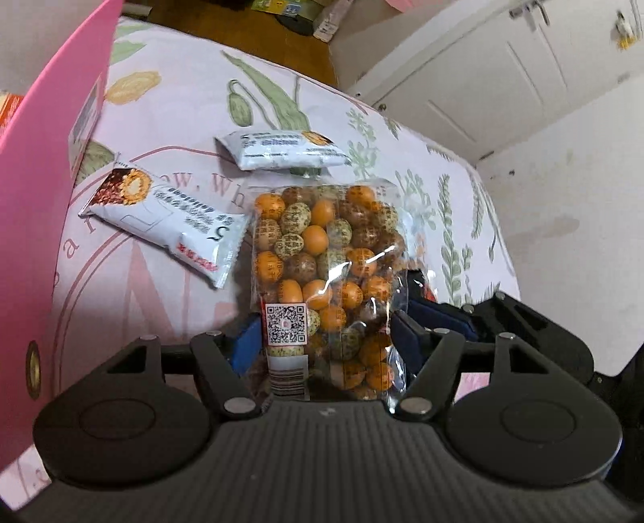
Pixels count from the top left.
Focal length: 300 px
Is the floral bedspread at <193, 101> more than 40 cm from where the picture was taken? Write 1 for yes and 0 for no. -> 0
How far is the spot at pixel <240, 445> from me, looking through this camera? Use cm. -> 4.8 cm.
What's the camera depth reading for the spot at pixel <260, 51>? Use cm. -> 99.5 cm.
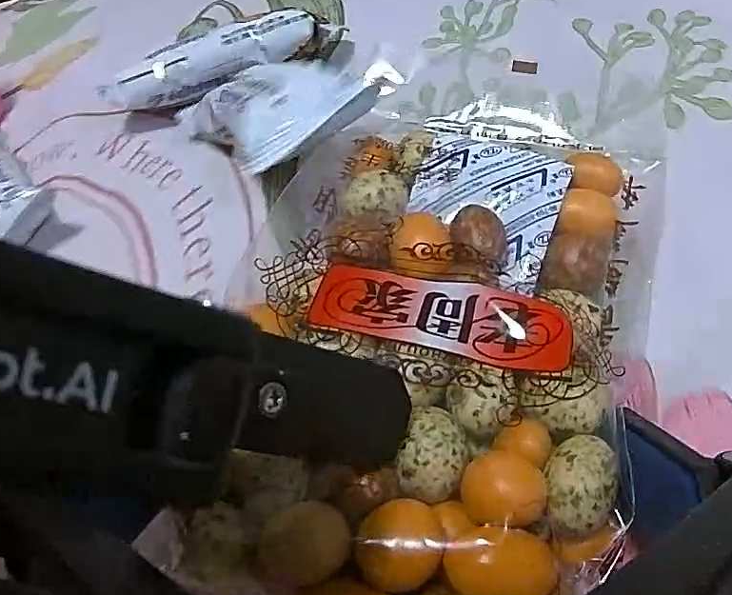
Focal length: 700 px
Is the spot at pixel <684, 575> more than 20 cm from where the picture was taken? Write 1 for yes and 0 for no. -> 0
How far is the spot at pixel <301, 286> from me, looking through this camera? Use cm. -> 14.9 cm.
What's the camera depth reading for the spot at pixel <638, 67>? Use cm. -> 24.1 cm.
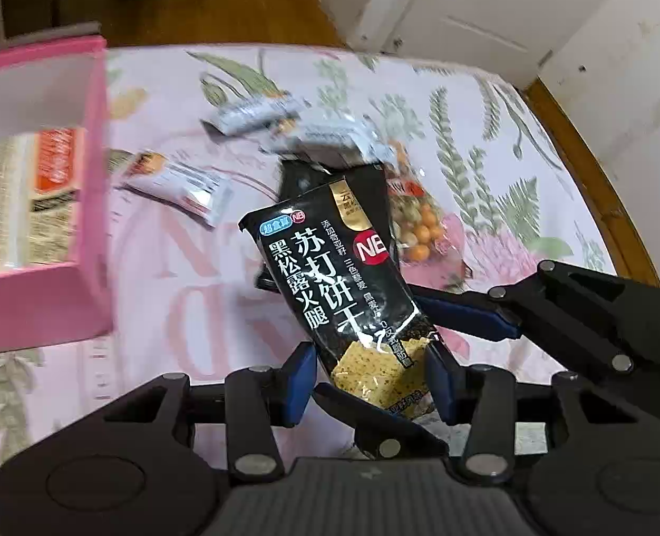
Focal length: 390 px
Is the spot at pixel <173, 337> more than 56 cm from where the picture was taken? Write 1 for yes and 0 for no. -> 0
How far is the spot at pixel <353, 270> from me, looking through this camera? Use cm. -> 17.6 cm.
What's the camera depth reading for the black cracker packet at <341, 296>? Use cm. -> 17.2 cm.
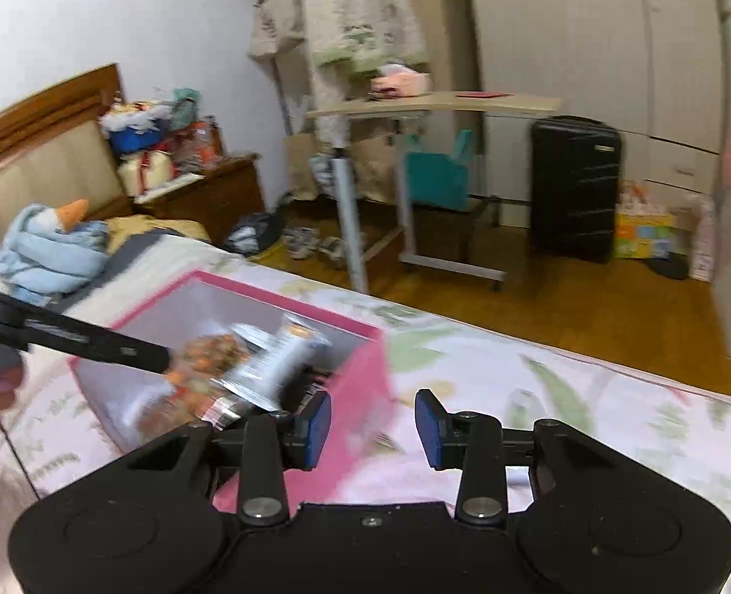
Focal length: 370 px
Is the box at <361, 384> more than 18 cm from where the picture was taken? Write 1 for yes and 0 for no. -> 1
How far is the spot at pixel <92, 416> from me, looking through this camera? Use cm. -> 39.1 cm.
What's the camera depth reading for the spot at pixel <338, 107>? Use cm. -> 88.3 cm.
